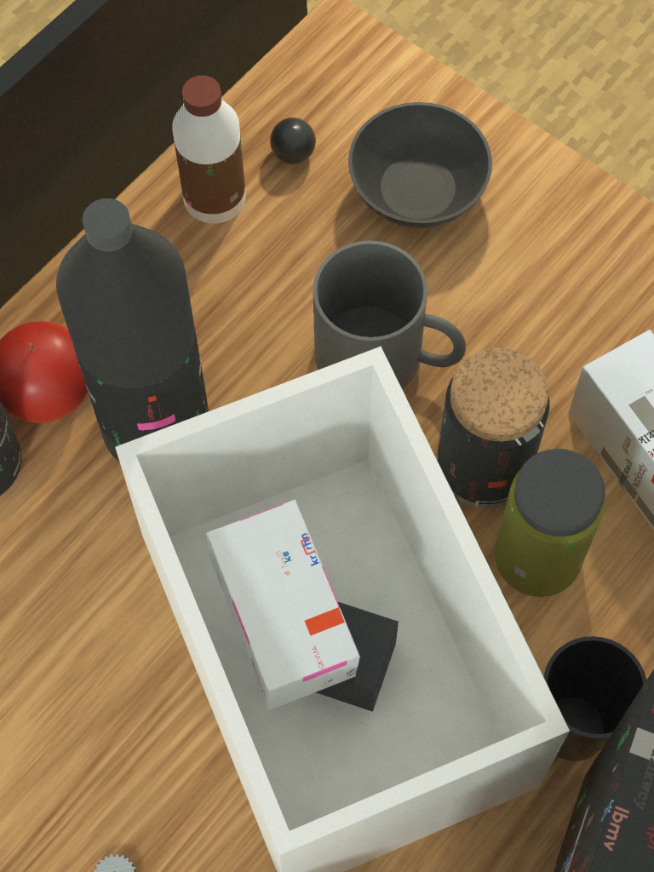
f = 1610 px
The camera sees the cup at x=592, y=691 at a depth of 1.18 meters.
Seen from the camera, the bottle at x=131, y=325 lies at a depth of 1.07 meters.
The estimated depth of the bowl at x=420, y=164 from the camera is 1.40 meters.
